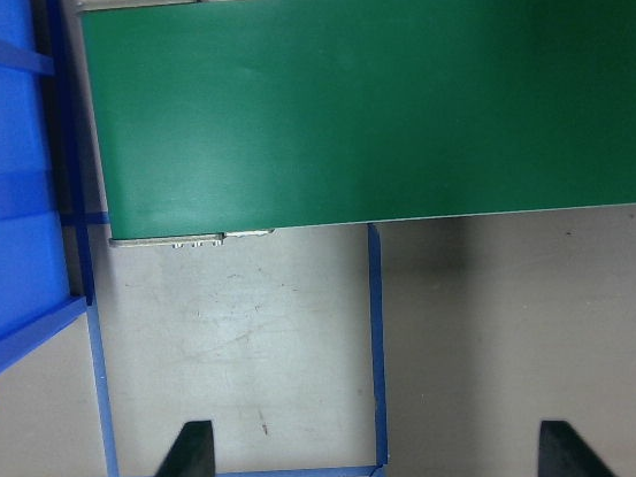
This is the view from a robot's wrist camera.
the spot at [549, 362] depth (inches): 18
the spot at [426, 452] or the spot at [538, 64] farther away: spot at [426, 452]
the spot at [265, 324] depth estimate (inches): 18
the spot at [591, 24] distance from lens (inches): 13
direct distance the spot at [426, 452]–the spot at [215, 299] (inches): 9
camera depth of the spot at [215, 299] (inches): 18
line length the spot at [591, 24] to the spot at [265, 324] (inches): 13
